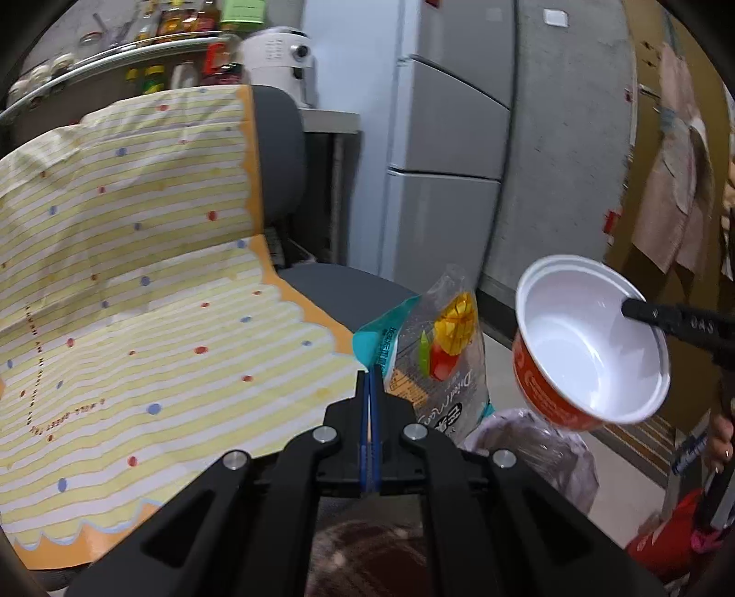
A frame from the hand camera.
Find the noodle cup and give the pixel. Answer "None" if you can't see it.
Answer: (587, 340)
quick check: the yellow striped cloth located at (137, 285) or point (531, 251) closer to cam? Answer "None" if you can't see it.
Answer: yellow striped cloth located at (137, 285)
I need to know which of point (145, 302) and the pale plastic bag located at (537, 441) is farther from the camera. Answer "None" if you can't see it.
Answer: pale plastic bag located at (537, 441)
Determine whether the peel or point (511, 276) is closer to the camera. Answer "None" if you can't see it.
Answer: None
